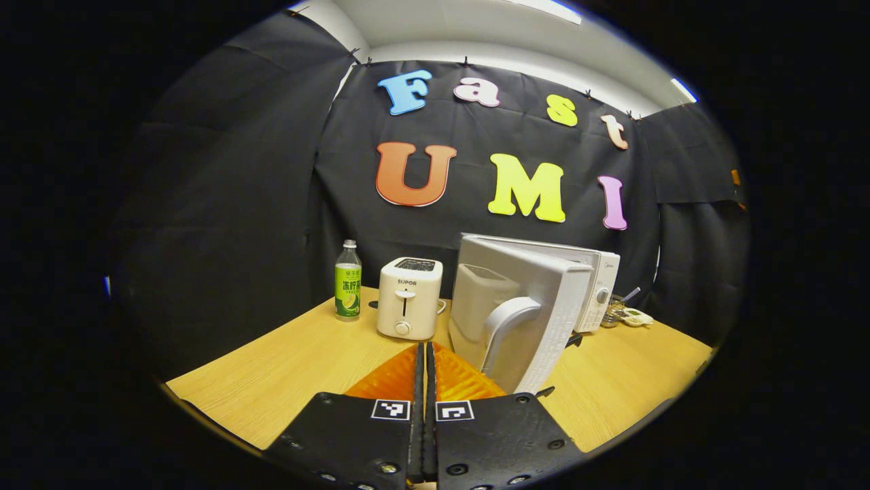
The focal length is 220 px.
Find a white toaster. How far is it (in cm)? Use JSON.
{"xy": [409, 288], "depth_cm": 38.1}
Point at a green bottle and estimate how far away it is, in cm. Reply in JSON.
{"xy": [349, 266], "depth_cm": 43.3}
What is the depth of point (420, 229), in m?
0.786
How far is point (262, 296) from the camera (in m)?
0.563
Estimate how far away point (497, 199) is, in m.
0.792
